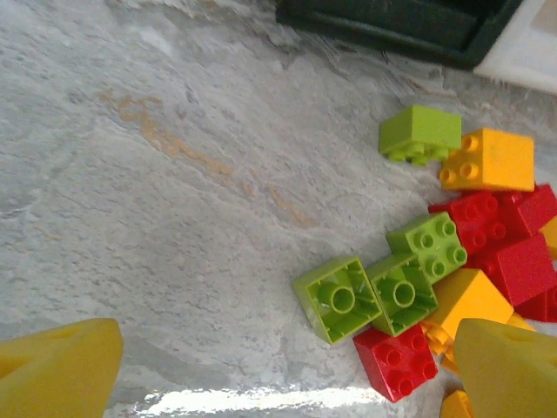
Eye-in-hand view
Of the lime-green plastic brick at <335, 295> or the lime green lego at <430, 237>, which would a left-moving sweep hit last?
[1] the lime-green plastic brick
[2] the lime green lego
1
If the lime green lego at <430, 237> were spun around to face directly toward the lime-green plastic brick at <335, 295>, which side of the picture would it be facing, right or left?
[1] left
[2] right
1
